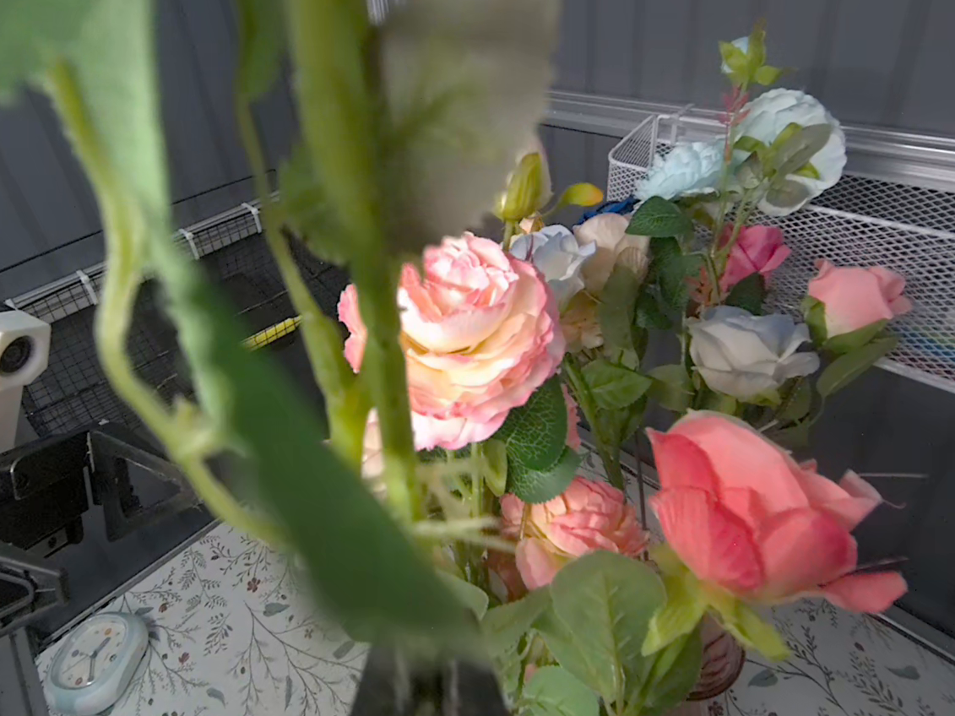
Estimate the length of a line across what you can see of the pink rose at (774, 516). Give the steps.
True size ≈ 4.7 cm
Endpoints: (738, 595), (799, 463)
Size in pixels = sqrt((799 - 738)^2 + (595 - 463)^2) = 145 px
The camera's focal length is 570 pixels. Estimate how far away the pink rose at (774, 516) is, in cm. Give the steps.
Depth = focal length * true size / size in pixels = 570 * 4.7 / 145 = 18.5 cm
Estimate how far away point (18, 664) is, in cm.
70.5
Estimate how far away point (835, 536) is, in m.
0.179
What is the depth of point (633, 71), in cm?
59.3
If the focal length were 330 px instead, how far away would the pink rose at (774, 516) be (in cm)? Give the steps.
Depth = focal length * true size / size in pixels = 330 * 4.7 / 145 = 10.7 cm
